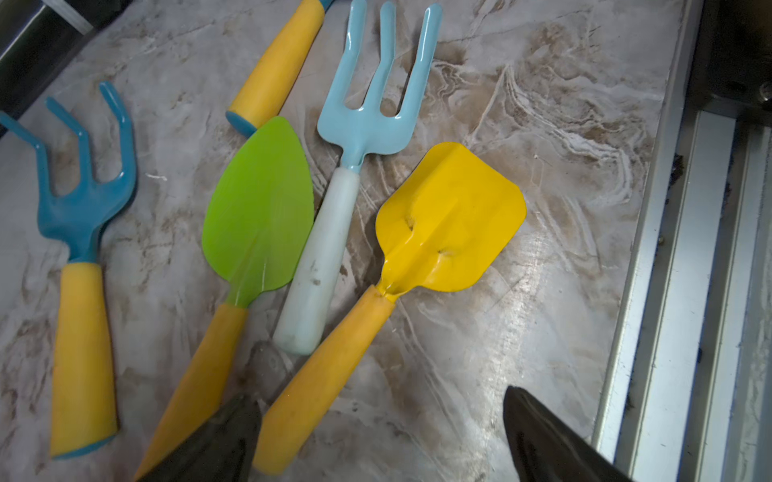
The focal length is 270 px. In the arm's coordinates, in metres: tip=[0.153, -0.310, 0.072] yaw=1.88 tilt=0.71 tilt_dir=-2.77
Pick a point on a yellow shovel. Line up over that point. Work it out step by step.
Yellow shovel: pixel (451, 216)
Going straight down, the gripper lands at: (388, 371)
Offset right in the picture ≈ 0.036 m
Offset up in the picture ≈ 0.078 m
Picture right, in the arm's axes = (cos(yaw), sin(yaw)) = (cos(1.88), sin(1.88)) = (-0.304, 0.953)
Picture up, in the arm's axes = (-sin(yaw), cos(yaw)) = (-0.953, -0.304)
Move = offset right · picture right + offset up · picture up = 0.036 · (-0.304, 0.953) + 0.078 · (-0.953, -0.304) = (-0.085, 0.011) m
New position = tip + move = (0.153, -0.310) + (-0.085, 0.011) = (0.068, -0.299) m
Length of the move = √((-0.085)² + 0.011²) = 0.086 m
Lined up before moving (within 0.02 m)? 0.086 ≥ 0.02, so no
